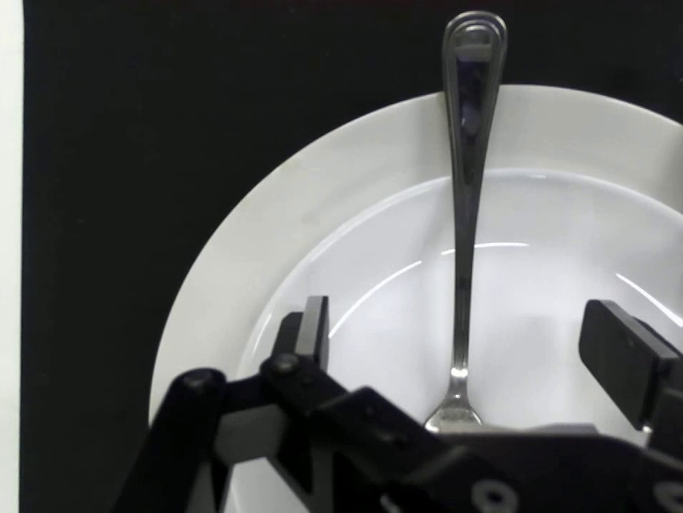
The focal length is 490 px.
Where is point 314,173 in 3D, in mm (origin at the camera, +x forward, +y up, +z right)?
(161, 27, -9)

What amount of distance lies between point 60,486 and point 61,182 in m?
0.125

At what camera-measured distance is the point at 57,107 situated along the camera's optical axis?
0.186 metres

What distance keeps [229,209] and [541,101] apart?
11.5 cm

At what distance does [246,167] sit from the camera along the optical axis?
0.183 metres

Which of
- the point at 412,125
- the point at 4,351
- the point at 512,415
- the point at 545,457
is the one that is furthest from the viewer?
the point at 4,351

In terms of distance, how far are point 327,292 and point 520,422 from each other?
8.7cm

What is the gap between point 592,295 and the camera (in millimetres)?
170

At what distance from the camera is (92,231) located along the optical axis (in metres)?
0.191

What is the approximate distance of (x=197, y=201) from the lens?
0.610ft

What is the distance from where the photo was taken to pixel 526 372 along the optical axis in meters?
0.176

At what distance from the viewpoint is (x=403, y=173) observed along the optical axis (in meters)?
0.163

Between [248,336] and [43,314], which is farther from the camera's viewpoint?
[43,314]

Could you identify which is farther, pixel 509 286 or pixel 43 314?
pixel 43 314

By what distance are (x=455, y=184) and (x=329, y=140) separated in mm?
44

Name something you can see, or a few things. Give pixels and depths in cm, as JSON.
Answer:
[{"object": "fork", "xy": [470, 129], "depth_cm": 15.4}]

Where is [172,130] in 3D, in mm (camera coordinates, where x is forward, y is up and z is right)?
(183, 47, -63)

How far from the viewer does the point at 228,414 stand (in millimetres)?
104
